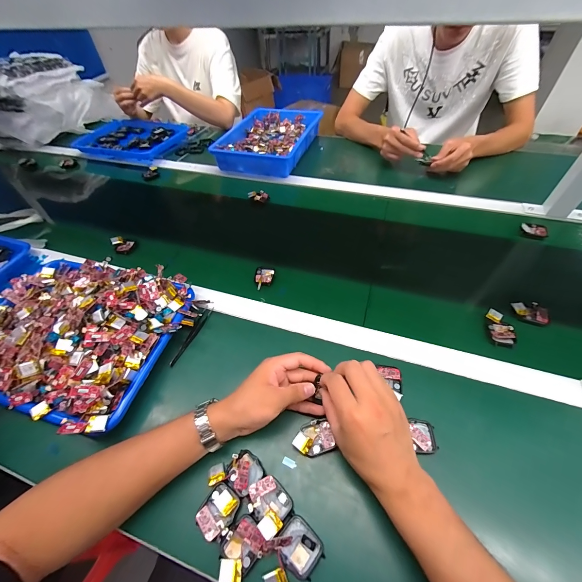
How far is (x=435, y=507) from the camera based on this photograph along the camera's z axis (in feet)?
0.817

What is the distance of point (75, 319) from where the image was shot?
376 mm

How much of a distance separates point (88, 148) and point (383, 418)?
1.143 m

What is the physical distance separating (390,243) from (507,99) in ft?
1.737

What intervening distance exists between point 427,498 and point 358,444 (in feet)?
0.248

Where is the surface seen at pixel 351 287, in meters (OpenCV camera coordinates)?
(0.112, -0.007, 0.502)

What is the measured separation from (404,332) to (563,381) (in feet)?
0.711

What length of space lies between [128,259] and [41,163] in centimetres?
73.2

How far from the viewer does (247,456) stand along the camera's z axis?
1.114 feet

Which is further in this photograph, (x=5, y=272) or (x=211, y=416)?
(x=5, y=272)

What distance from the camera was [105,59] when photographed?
1846 mm

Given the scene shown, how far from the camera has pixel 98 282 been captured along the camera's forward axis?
438 millimetres

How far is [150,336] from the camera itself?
407 millimetres

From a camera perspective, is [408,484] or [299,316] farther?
[299,316]

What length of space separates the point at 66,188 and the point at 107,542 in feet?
3.938

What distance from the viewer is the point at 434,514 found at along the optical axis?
0.809 ft

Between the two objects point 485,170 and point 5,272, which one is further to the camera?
point 485,170

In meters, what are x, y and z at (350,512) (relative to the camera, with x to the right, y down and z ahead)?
(0.066, 0.246, 0.304)

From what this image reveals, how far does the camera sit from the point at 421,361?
0.406 m

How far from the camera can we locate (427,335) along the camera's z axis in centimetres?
50.8

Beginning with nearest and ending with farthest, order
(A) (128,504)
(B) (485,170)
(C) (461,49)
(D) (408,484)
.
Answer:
(D) (408,484) < (A) (128,504) < (C) (461,49) < (B) (485,170)

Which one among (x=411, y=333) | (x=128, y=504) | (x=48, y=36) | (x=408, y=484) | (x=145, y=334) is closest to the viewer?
(x=408, y=484)

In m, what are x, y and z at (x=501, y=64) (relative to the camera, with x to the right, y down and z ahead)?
(0.552, -0.594, 0.717)
